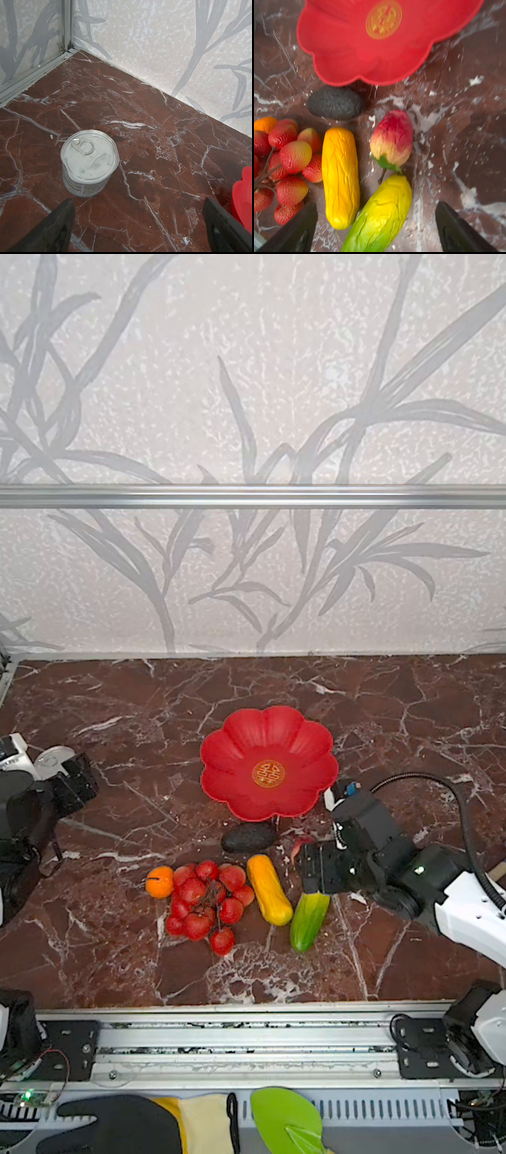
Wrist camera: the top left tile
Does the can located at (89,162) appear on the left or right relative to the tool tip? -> Left.
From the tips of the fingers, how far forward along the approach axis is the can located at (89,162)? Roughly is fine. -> About 86mm.
